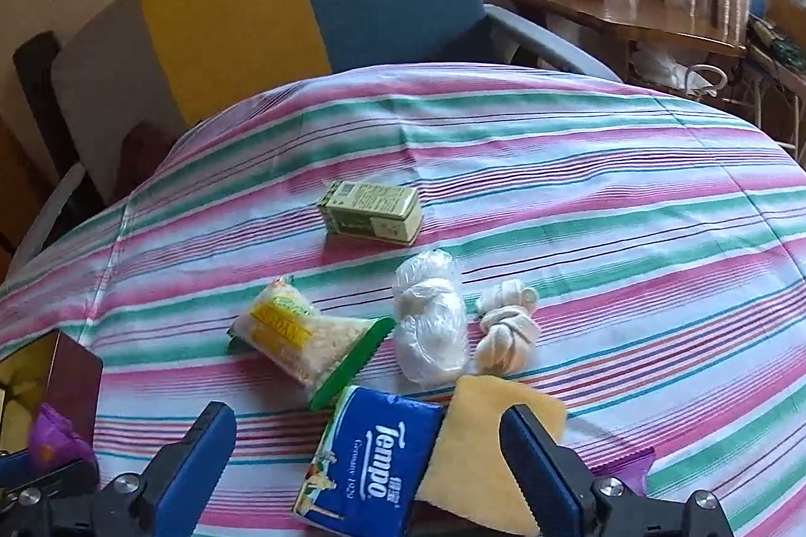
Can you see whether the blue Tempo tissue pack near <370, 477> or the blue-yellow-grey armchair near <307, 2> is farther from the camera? The blue-yellow-grey armchair.
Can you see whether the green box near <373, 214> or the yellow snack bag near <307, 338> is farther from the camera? The green box.
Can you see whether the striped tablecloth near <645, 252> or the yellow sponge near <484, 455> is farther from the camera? The striped tablecloth.
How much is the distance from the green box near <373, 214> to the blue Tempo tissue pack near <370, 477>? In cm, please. 17.2 centimetres.
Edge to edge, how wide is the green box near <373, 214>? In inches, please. 1.6 inches.
